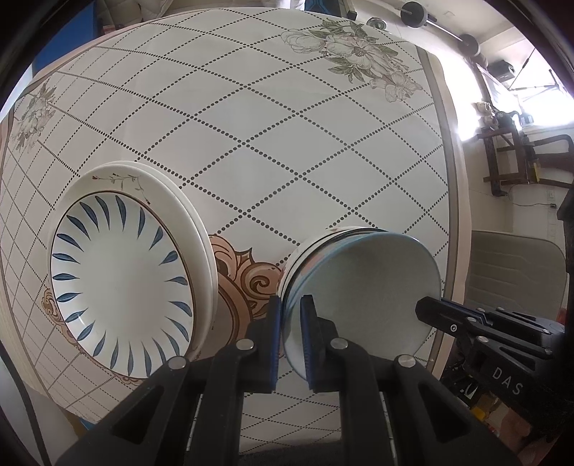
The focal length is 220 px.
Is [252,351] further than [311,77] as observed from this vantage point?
No

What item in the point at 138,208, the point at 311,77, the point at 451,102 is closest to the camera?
the point at 138,208

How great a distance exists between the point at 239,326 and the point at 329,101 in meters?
0.249

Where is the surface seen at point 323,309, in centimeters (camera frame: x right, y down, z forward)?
(2.6, 4.8, 15.6)

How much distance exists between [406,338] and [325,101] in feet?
0.764

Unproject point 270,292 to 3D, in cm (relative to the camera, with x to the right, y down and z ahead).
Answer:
(-1.7, 4.7, 20.7)

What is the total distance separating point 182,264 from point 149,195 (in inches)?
2.34

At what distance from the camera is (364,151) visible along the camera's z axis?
0.676ft

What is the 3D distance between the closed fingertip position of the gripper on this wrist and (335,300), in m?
0.045

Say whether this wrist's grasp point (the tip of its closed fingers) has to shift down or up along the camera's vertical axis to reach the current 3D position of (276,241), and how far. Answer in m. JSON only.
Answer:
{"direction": "up", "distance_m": 0.037}

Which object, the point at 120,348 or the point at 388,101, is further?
the point at 388,101

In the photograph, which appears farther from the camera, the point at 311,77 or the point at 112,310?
the point at 311,77

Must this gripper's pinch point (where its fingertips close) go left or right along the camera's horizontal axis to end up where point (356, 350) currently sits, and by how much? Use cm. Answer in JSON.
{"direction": "right", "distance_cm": 2.6}

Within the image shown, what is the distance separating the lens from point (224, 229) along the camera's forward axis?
0.193 m

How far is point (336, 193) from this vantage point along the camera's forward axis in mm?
206

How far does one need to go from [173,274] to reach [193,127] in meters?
0.138

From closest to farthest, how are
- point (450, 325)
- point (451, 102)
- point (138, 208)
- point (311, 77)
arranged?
point (450, 325) < point (138, 208) < point (311, 77) < point (451, 102)

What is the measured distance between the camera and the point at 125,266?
0.528 ft

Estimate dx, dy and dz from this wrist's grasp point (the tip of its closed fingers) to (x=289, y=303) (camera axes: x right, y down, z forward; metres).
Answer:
(0.001, -0.003, -0.018)

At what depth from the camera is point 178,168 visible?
0.588 feet

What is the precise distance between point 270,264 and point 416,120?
0.251 meters

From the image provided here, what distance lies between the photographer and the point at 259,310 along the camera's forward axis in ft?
0.680

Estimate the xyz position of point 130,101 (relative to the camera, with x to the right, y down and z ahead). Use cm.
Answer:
(-17.3, -15.7, 15.7)

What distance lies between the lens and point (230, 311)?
0.664 feet

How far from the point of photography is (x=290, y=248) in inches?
8.08

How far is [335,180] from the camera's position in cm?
20.5

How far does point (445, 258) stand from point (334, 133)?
0.214 metres
